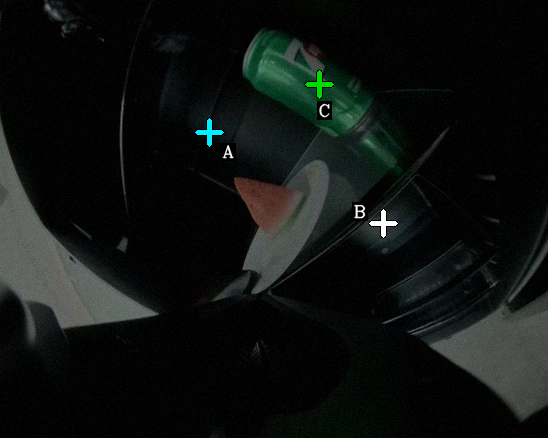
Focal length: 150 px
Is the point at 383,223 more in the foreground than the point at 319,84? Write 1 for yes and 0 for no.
0

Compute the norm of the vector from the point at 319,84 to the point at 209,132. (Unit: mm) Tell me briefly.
Straight line: 260 millimeters.

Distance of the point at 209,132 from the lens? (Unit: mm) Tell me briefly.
Approximately 283 millimeters.

